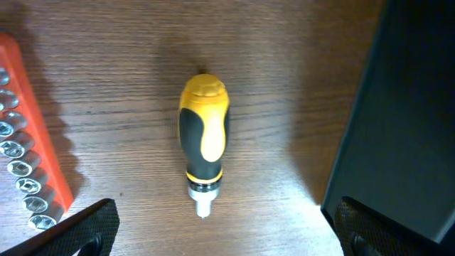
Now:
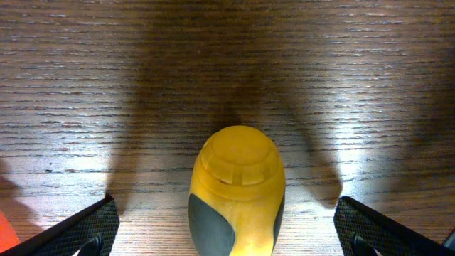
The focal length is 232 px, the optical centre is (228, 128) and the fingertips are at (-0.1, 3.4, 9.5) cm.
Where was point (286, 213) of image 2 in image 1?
[237, 140]
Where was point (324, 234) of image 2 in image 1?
[263, 155]
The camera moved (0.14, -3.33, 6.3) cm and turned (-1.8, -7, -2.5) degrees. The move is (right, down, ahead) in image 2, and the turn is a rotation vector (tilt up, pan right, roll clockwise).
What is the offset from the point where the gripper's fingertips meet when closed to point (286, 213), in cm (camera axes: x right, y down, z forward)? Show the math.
Match in image 1: (237, 140)
Lens distortion: small
Without the rotation = (237, 140) rotated by (1.8, 7, 2.5) degrees = (265, 134)
Parallax in y = 134 − 213 = -79 px
Pixels from centre = 134 − 128 = 6 px
Depth = (focal length × move down − pixels from centre × move ahead) ÷ parallax = (232 × (-3.33) − 6 × 6.3) ÷ (-79) = (-772.56 − 37.8) ÷ (-79) = -810.36 ÷ (-79) = 10.3 cm
Right of the camera = (x − centre x) × depth ÷ focal length = (286 − 228) × 10.3 ÷ 232 = 2.6 cm
Down from the camera = (y − centre y) × depth ÷ focal length = (213 − 128) × 10.3 ÷ 232 = 3.8 cm
Offset = (right, down, depth) − fingertips = (2.6, 3.8, 10.3) − (-0.1, 3.4, 9.5) = (2.7, 0.4, 0.8) cm
Would the fingertips close on that exact spot? maybe
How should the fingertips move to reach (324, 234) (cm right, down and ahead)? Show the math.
Match in image 1: (263, 155)
Lens distortion: small
Without the rotation = (263, 155) rotated by (1.8, 7, 2.5) degrees = (291, 150)
Parallax in y = 150 − 234 = -84 px
Pixels from centre = 150 − 128 = 22 px
Depth = (focal length × move down − pixels from centre × move ahead) ÷ parallax = (232 × (-3.33) − 22 × 6.3) ÷ (-84) = (-772.56 − 138.6) ÷ (-84) = -911.16 ÷ (-84) = 10.8 cm
Right of the camera = (x − centre x) × depth ÷ focal length = (324 − 228) × 10.8 ÷ 232 = 4.5 cm
Down from the camera = (y − centre y) × depth ÷ focal length = (234 − 128) × 10.8 ÷ 232 = 4.9 cm
Offset = (right, down, depth) − fingertips = (4.5, 4.9, 10.8) − (-0.1, 3.4, 9.5) = (4.6, 1.5, 1.3) cm
Would the fingertips close on that exact spot? no
